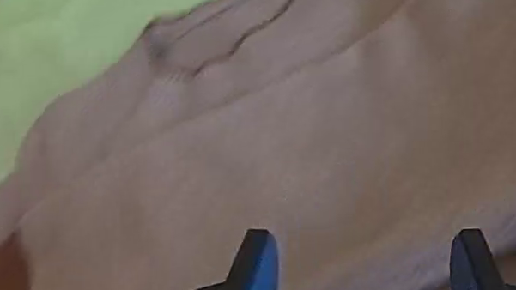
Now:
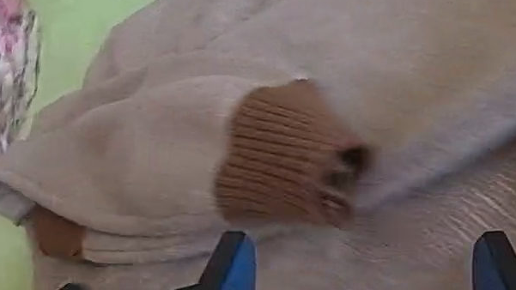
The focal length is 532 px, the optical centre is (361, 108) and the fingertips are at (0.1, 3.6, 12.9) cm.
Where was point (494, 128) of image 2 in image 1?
[401, 289]
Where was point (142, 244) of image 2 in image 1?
out of view
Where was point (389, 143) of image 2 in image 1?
[305, 283]
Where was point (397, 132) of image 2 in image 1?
[312, 274]
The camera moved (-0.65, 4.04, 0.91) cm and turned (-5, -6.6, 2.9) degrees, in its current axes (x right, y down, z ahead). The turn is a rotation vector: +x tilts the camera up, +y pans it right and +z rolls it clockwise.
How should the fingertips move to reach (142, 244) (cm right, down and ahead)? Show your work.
In image 1: out of view, so can't triangulate
Depth ≈ 26.1 cm
Right of the camera ≈ -11.7 cm
Down from the camera ≈ 7.3 cm
Offset = (right, down, depth) − fingertips = (-11.7, 7.3, 26.1) − (0.1, 3.6, 12.9) = (-11.8, 3.7, 13.2) cm
Between the fingers? no
